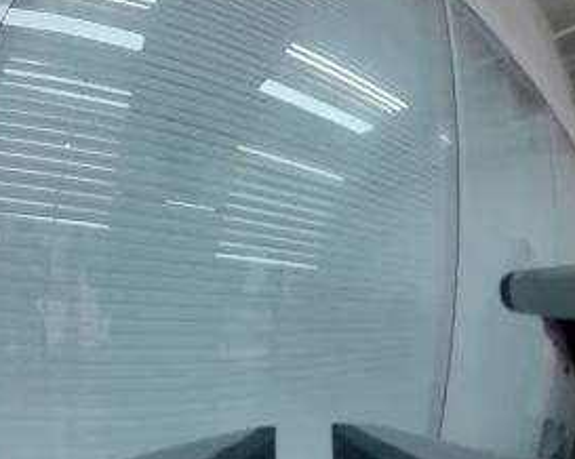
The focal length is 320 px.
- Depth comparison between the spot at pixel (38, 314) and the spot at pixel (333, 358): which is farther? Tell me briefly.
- The spot at pixel (333, 358) is the farther one.
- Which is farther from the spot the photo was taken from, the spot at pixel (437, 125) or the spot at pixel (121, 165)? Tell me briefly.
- The spot at pixel (437, 125) lies farther out.
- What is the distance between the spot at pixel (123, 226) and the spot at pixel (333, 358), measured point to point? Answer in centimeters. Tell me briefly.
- About 52.7cm, straight-line.
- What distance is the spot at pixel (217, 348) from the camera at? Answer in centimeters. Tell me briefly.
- It's about 55.9cm away.
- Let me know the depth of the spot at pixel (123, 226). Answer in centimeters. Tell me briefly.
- Around 50.3cm.
